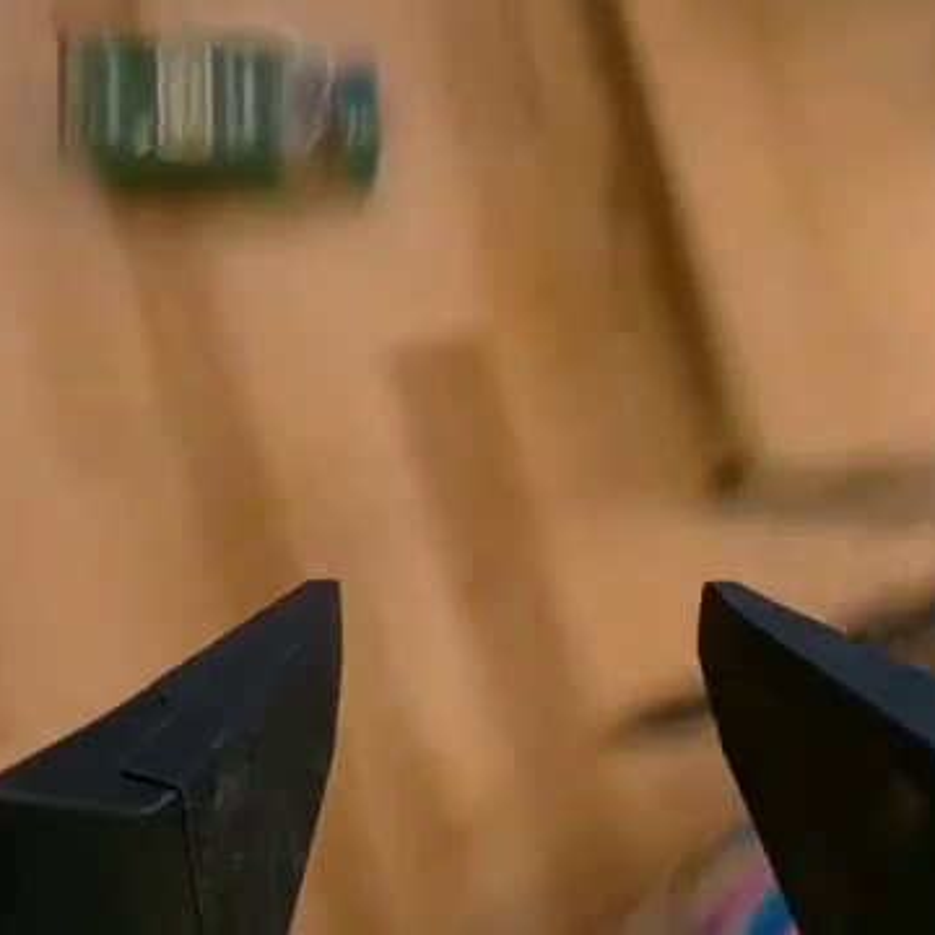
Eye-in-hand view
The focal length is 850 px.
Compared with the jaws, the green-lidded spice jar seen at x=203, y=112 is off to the left.
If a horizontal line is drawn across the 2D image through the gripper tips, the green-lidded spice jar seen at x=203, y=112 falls above it.
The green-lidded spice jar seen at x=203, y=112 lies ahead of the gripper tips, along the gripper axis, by 210 mm.
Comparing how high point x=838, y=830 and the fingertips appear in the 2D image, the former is lower.
